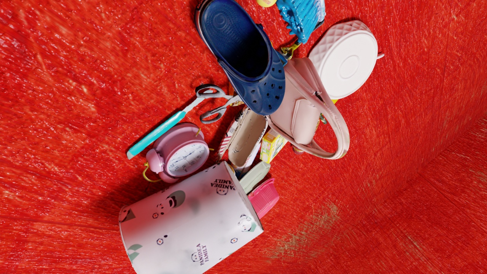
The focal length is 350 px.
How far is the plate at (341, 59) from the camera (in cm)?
86.0
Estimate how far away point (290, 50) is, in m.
0.737
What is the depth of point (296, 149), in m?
0.984
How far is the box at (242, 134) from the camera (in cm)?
83.2
